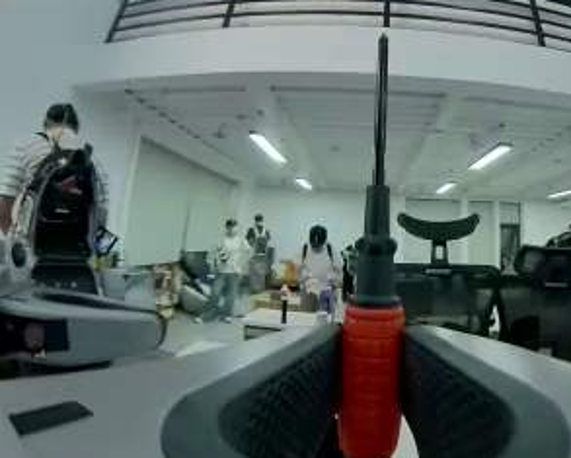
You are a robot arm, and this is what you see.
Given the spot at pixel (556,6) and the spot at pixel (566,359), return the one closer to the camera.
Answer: The spot at pixel (566,359).
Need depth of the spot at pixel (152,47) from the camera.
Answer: 2.52 m.
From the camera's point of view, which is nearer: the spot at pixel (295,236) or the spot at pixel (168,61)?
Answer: The spot at pixel (168,61).
